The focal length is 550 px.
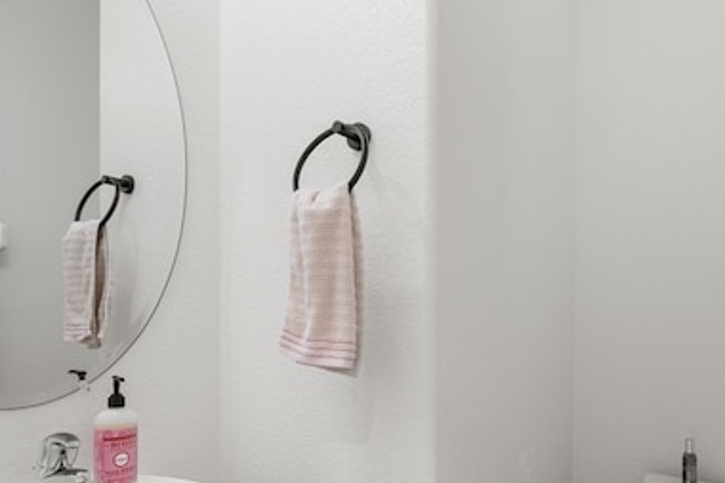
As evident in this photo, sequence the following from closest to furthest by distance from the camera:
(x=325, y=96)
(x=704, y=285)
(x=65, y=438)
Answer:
(x=65, y=438), (x=325, y=96), (x=704, y=285)

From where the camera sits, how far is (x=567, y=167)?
5.02 ft

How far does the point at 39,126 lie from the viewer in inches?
38.5

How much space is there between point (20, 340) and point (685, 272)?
148 centimetres

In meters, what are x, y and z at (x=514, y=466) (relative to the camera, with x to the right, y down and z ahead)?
(0.34, 0.50, 1.14)

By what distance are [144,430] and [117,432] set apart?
12 centimetres

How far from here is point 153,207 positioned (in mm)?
1114

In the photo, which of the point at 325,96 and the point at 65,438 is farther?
the point at 325,96

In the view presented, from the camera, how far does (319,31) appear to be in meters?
1.11

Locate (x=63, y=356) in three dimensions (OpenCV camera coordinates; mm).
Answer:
(-492, 197, 959)

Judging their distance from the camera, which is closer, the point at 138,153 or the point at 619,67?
the point at 138,153

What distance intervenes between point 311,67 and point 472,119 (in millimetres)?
322

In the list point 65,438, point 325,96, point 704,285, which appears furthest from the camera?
point 704,285

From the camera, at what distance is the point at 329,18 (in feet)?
3.61

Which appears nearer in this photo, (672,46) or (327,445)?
(327,445)

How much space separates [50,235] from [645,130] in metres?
1.42

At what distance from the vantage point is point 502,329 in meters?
1.13

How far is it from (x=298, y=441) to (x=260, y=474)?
129mm

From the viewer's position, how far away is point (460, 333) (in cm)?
98

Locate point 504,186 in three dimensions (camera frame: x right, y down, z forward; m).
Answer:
(0.31, -0.11, 1.16)

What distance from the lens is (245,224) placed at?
119cm

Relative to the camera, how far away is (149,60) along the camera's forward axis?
3.74 feet

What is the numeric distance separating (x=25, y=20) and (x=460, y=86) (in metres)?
0.71
